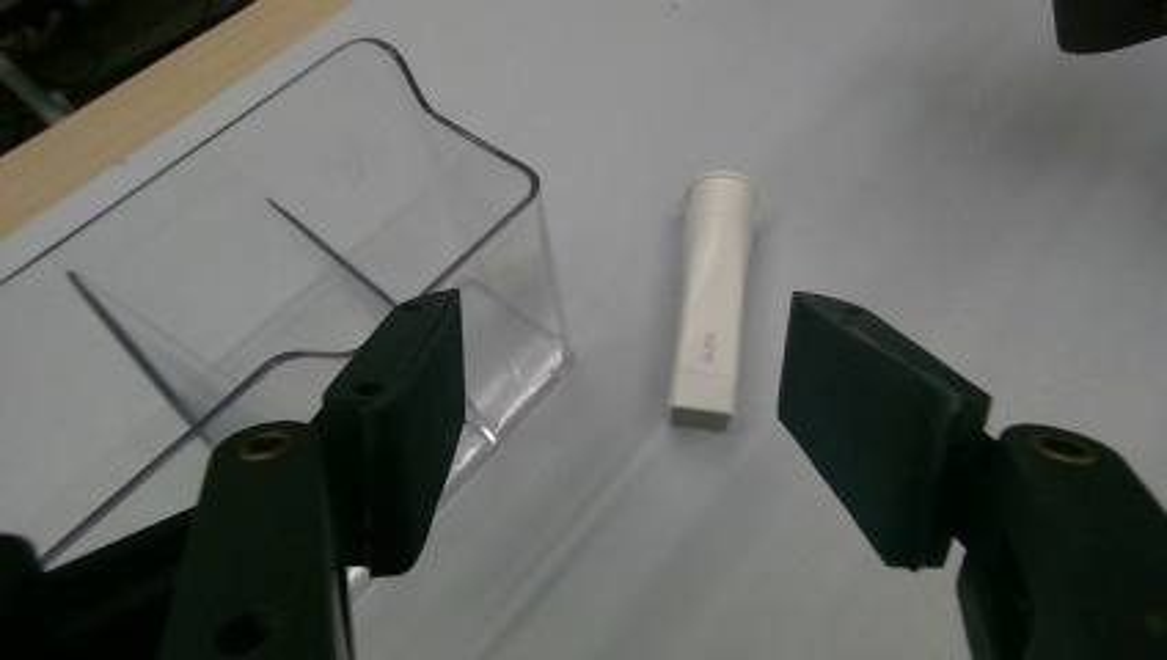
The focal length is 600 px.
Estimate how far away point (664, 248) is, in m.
0.232
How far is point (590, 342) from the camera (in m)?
0.214
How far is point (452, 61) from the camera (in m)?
0.300
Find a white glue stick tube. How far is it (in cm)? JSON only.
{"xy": [719, 199], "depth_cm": 20.8}
